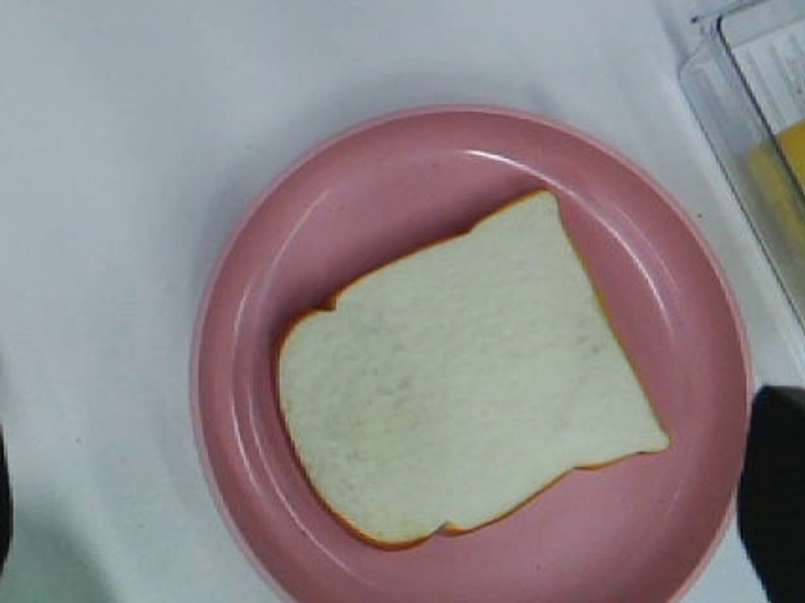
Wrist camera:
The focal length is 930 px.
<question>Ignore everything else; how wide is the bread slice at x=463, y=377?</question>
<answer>0.126 m</answer>
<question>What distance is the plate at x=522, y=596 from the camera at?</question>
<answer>0.354 m</answer>
